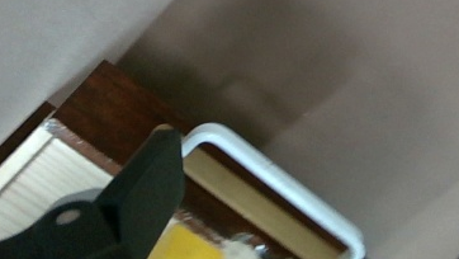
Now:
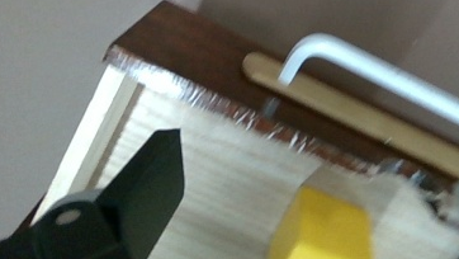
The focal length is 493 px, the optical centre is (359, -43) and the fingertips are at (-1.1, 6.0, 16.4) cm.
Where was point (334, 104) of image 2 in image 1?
[213, 180]
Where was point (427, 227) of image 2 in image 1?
out of view
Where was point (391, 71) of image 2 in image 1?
[263, 164]
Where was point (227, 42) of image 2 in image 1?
[146, 111]
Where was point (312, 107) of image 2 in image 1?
[195, 180]
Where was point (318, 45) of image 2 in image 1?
[213, 135]
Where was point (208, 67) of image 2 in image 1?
[123, 138]
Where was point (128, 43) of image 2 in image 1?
[64, 115]
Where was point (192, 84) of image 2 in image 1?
[105, 156]
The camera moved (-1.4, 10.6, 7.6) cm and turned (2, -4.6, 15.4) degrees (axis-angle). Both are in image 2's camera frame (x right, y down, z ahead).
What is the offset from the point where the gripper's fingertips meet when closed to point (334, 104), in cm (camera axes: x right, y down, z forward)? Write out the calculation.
In image 1: (213, 180)
Lens distortion: small
Without the rotation = (213, 180) rotated by (-2, 4.6, -15.4) degrees = (319, 223)
Disparity in y = 223 - 104 = 119 px
Pixels from centre = 223 - (-43) = 266 px
Depth = (focal length · move down - pixels from centre · move ahead) / disparity = (493 · 10.6 - 266 · 7.6) / 119 = (5225.8 - 2021.6) / 119 = 3204.2 / 119 = 26.9 cm
Right of the camera = (x - centre x) · depth / focal length = (334 - 359) · 26.9 / 493 = -1.4 cm
Down from the camera = (y - centre y) · depth / focal length = (104 - (-43)) · 26.9 / 493 = 8.0 cm
From the fingertips = (right, down, depth) - fingertips = (-1.4, 8.0, 26.9) - (-1.1, 6.0, 16.4) = (-0.3, 2.0, 10.5) cm
Between the fingers? no
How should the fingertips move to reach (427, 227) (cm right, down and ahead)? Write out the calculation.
In image 1: out of view, so can't triangulate
Estimated depth ≈ 32.7 cm
Right of the camera ≈ 4.6 cm
Down from the camera ≈ 18.1 cm
From the fingertips = (right, down, depth) - fingertips = (4.6, 18.1, 32.7) - (-1.1, 6.0, 16.4) = (5.7, 12.1, 16.3) cm
Between the fingers? no
